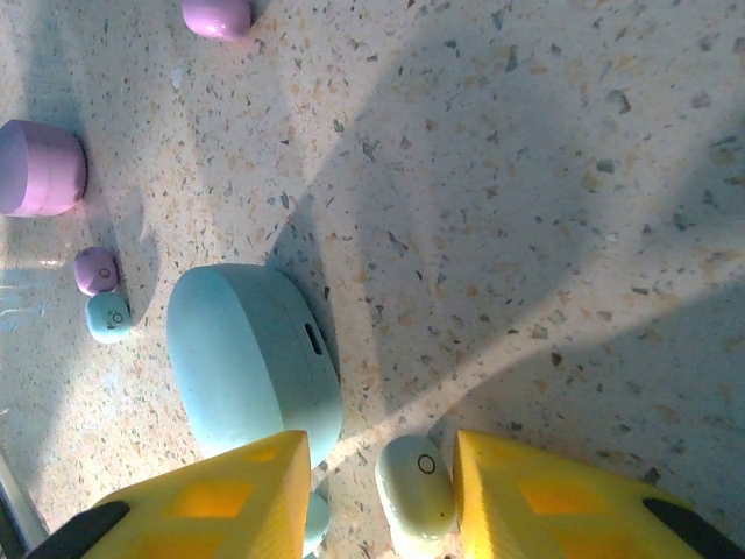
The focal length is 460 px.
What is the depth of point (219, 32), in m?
0.13
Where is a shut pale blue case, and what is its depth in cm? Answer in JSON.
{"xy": [249, 361], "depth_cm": 10.2}
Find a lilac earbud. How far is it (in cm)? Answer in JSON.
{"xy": [94, 271], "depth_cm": 19.0}
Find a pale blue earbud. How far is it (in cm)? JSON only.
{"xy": [107, 315], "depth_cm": 18.5}
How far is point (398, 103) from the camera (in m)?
0.10
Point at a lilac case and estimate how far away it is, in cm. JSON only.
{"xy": [40, 167], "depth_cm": 19.3}
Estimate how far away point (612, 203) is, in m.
0.08
